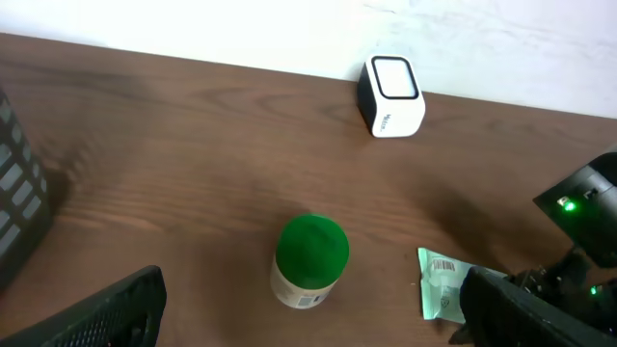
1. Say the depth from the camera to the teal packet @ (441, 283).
0.343 meters
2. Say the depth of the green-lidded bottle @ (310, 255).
0.274 meters
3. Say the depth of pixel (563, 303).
0.230 meters
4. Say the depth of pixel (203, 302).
0.309 meters
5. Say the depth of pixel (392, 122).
0.493 meters
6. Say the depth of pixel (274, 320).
0.311 meters
